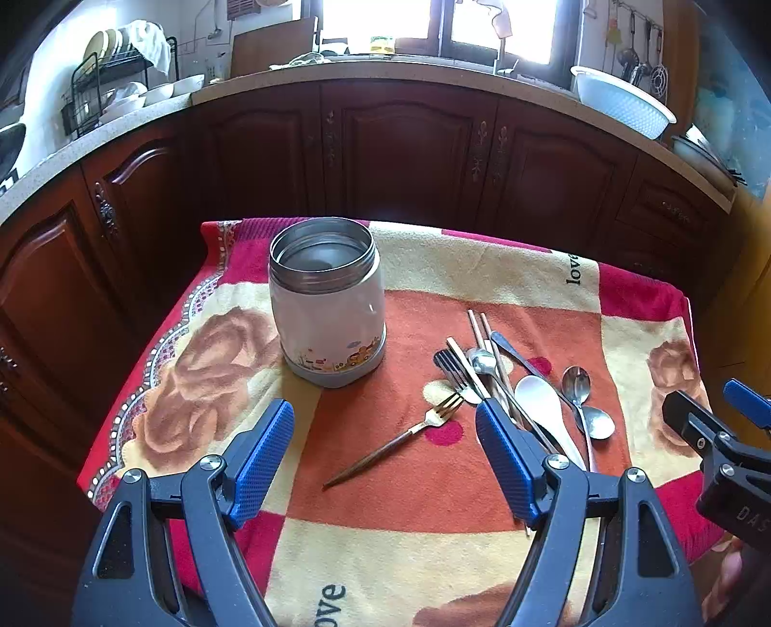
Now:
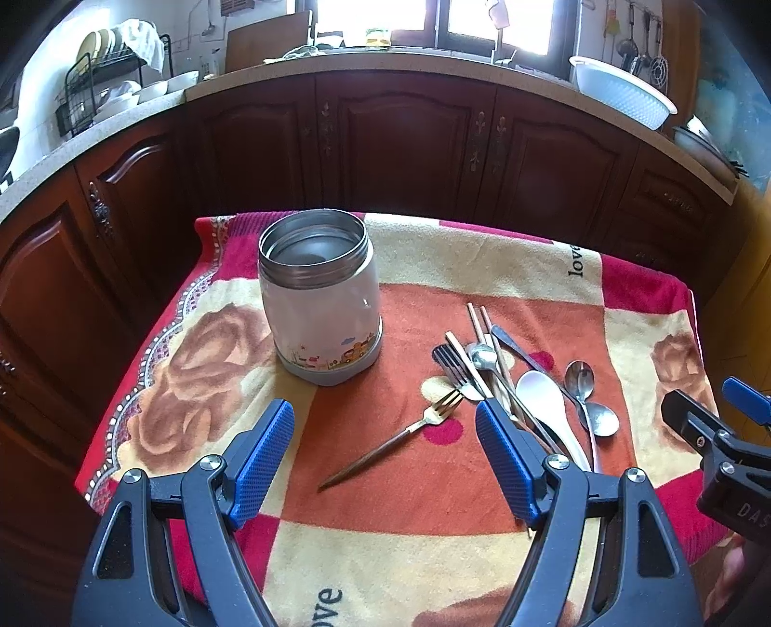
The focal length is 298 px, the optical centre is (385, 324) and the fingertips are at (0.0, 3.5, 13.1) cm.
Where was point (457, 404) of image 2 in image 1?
[458, 406]
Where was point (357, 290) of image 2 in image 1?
[363, 296]
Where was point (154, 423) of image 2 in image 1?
[160, 422]
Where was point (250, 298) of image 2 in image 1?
[256, 301]
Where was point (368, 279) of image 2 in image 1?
[374, 285]
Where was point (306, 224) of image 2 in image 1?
[315, 231]
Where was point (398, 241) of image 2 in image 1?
[402, 249]
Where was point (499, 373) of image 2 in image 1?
[498, 377]
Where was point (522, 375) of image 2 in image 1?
[520, 380]
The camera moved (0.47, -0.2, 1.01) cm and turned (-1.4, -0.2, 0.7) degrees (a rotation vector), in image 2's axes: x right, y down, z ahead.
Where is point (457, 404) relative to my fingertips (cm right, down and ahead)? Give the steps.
In image 1: (458, 406)
Lens distortion: small
Without the rotation = (458, 406) rotated by (1.4, 0.2, -0.7) degrees = (460, 397)
Shift in y = 397 - 404 = -7 px, too small to triangulate
Depth ≈ 25.5 cm
Right of the camera ≈ 6.5 cm
Down from the camera ≈ 7.2 cm
From the fingertips = (right, down, depth) - fingertips = (6.5, 7.2, 25.5) - (0.0, 3.5, 13.1) = (6.5, 3.7, 12.4) cm
Between the fingers? no
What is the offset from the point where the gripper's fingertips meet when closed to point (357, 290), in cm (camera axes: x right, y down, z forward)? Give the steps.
In image 1: (363, 296)
Lens distortion: small
Without the rotation = (363, 296) rotated by (1.4, 0.2, -0.7) degrees = (364, 289)
Shift in x = 364 - 357 = 7 px, too small to triangulate
Depth ≈ 21.2 cm
Right of the camera = (x - centre x) * depth / focal length = (357 - 385) * 21.2 / 298 = -2.0 cm
Down from the camera = (y - centre y) * depth / focal length = (290 - 324) * 21.2 / 298 = -2.4 cm
From the fingertips = (right, down, depth) - fingertips = (-2.0, -2.4, 21.2) - (0.0, 3.5, 13.1) = (-2.0, -5.9, 8.1) cm
Between the fingers? no
